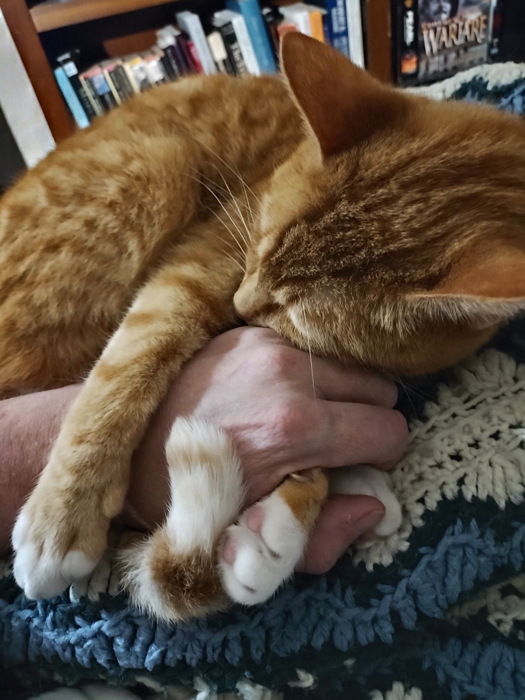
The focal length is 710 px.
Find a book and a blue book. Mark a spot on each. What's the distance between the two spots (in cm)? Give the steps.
Book: pixel (75, 79), depth ≈ 156.4 cm
Blue book: pixel (71, 98), depth ≈ 158.1 cm
Gap in the image plane ≈ 3.8 cm
Depth gap = 158.1 - 156.4 = 1.7 cm
Total distance = √(gap in the image plane² + depth gap²) = √(3.8² + 1.7²) = 4.2 cm
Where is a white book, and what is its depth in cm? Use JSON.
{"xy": [240, 37], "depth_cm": 162.7}
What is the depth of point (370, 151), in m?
0.79
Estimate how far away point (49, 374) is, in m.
0.86
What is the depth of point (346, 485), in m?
0.77
